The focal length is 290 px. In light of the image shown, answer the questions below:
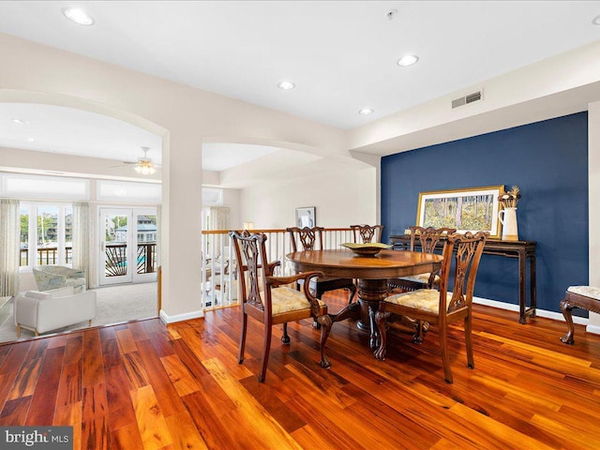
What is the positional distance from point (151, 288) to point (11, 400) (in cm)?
602

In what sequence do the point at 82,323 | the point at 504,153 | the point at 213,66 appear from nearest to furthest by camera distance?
the point at 213,66
the point at 504,153
the point at 82,323

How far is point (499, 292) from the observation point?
147 inches

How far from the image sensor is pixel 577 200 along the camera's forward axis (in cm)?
314

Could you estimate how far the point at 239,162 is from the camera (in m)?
7.28

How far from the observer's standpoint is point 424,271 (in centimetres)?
225

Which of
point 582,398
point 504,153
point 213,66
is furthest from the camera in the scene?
point 504,153

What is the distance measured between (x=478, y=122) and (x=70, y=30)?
4.14 m

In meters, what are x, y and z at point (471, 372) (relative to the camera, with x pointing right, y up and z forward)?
(1.24, -1.07, 2.07)

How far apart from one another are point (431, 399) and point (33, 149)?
7.92 metres

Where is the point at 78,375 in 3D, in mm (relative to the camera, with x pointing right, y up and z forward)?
(-1592, -1081, 2049)

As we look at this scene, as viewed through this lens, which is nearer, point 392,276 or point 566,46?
point 392,276

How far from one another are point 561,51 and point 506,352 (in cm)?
270

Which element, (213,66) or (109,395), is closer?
(109,395)

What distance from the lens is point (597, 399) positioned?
5.74 feet

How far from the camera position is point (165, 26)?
2258 mm

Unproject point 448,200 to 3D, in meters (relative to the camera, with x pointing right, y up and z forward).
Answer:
(2.18, 0.37, 4.19)

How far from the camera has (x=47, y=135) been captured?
4.95 meters

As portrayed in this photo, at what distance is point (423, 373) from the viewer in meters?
2.06

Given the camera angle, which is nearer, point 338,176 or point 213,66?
point 213,66

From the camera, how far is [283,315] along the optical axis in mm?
2086

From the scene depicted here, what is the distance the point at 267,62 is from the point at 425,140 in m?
2.55

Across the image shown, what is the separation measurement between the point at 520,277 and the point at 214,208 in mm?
7871
